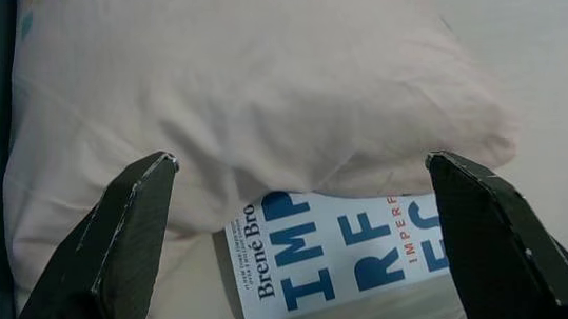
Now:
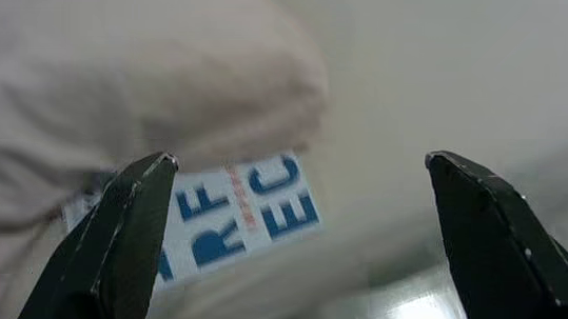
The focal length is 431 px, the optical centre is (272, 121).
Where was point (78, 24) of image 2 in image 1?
[301, 48]
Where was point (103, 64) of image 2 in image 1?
[331, 92]
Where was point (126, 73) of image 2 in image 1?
[351, 103]
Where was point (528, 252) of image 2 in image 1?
on the gripper
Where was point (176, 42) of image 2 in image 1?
[393, 78]
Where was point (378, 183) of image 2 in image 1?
hidden
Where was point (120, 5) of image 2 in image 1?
[336, 34]
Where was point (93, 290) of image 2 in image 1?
on the gripper
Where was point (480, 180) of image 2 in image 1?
on the gripper
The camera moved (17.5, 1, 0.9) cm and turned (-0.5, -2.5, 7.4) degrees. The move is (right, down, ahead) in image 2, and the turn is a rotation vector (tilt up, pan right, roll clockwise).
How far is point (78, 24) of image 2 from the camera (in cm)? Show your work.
Same point in image 1: (301, 48)
Lens distortion: small
Without the rotation = (301, 48) rotated by (0.5, 2.5, -7.4) degrees = (310, 40)
Disparity in x = 310 − 78 = 232 px
Pixels from centre = 310 − 272 = 38 px
Depth = (focal length × move right − pixels from centre × move ahead) / disparity = (431 × 17.5 − 38 × 0.9) / 232 = (7542.5 − 34.2) / 232 = 7508.3 / 232 = 32.4 cm
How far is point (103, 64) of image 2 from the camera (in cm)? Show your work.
Same point in image 1: (331, 92)
Lens distortion: small
Without the rotation = (331, 92) rotated by (0.5, 2.5, -7.4) degrees = (346, 79)
Disparity in x = 346 − 103 = 243 px
Pixels from centre = 346 − 272 = 74 px
Depth = (focal length × move right − pixels from centre × move ahead) / disparity = (431 × 17.5 − 74 × 0.9) / 243 = (7542.5 − 66.6) / 243 = 7475.9 / 243 = 30.8 cm
